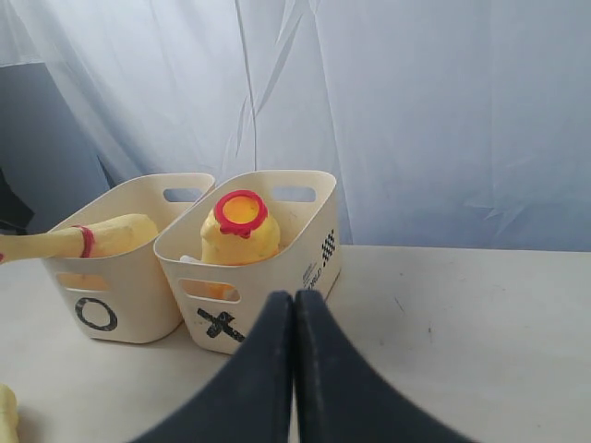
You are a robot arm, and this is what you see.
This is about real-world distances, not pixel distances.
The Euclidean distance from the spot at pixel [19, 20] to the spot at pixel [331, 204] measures 84.4 centimetres.
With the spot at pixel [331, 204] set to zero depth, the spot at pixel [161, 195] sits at 18.0 centimetres.
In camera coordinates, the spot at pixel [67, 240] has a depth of 55.2 centimetres.
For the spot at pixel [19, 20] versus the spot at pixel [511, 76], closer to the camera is the spot at pixel [511, 76].
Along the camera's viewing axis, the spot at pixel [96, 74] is 92.3 centimetres out.
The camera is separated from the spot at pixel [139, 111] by 92.7 centimetres.
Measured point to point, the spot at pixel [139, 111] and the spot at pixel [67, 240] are 44.2 centimetres apart.
